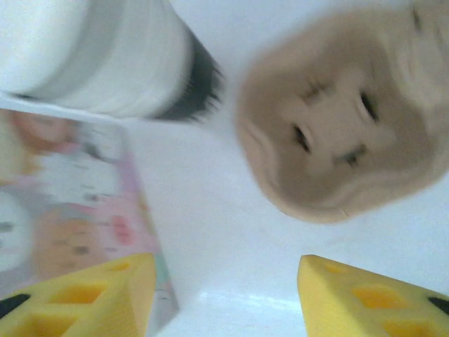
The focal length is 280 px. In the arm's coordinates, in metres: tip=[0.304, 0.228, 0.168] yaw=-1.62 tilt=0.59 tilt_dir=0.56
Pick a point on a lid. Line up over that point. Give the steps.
Lid: pixel (39, 29)
Spot straight below the gripper: (290, 209)
Gap right in the image ≈ -0.068 m
Gap up in the image ≈ 0.085 m
Image right, in the arm's axes = (cos(yaw), sin(yaw)) = (cos(-1.62), sin(-1.62)) = (-0.049, -0.999)
Image up, in the arm's axes = (-sin(yaw), cos(yaw)) = (0.999, -0.049)
Move = gap right × image right + gap up × image up = -0.068 × (-0.049, -0.999) + 0.085 × (0.999, -0.049) = (0.088, 0.064) m
Goal = tip + move = (0.304, 0.228) + (0.088, 0.064) = (0.392, 0.292) m
Distance to move = √(0.088² + 0.064²) = 0.109 m
Already lined up (within 0.02 m)? 0.109 ≥ 0.02, so no
